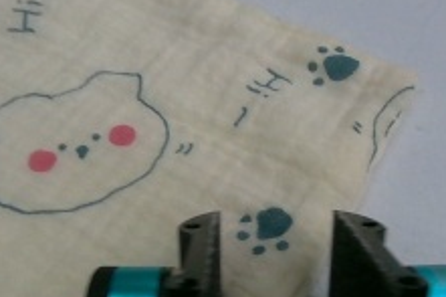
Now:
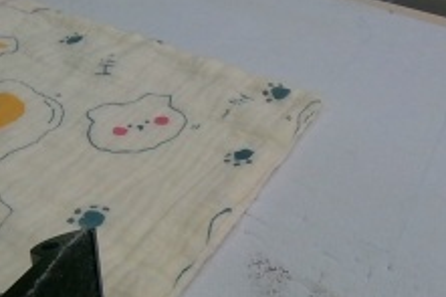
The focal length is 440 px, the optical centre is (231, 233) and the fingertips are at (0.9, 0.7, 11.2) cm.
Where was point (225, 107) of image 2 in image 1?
[239, 102]
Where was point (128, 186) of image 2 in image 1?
out of view
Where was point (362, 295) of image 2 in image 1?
out of view
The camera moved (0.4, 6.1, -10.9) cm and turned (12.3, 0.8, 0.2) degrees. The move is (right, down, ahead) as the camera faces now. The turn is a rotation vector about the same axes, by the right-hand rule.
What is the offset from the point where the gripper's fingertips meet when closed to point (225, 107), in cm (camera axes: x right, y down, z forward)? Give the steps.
Match in image 1: (239, 102)
Lens distortion: small
Without the rotation = (239, 102) rotated by (-12.3, -0.8, -0.2) degrees = (232, 200)
Shift in y = 200 - 107 = 93 px
Pixels from centre = 200 - 233 = -33 px
Depth = (focal length * move down - pixels from centre * move ahead) / shift = (440 * 6.1 - (-33) * (-10.9)) / 93 = (2684 - 359.7) / 93 = 2324.3 / 93 = 25.0 cm
Right of the camera = (x - centre x) * depth / focal length = (225 - 231) * 25.0 / 440 = -0.3 cm
Down from the camera = (y - centre y) * depth / focal length = (107 - 233) * 25.0 / 440 = -7.2 cm
From the fingertips = (right, down, depth) - fingertips = (-0.3, -7.2, 25.0) - (0.9, 0.7, 11.2) = (-1.2, -7.9, 13.8) cm
Between the fingers? no
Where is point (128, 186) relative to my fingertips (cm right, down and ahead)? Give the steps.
Match in image 1: out of view, so can't triangulate
Estimated depth ~ 20.7 cm
Right of the camera = (x - centre x) * depth / focal length = (128 - 231) * 20.7 / 440 = -4.8 cm
Down from the camera = (y - centre y) * depth / focal length = (186 - 233) * 20.7 / 440 = -2.2 cm
From the fingertips = (right, down, depth) - fingertips = (-4.8, -2.2, 20.7) - (0.9, 0.7, 11.2) = (-5.7, -2.9, 9.5) cm
Between the fingers? no
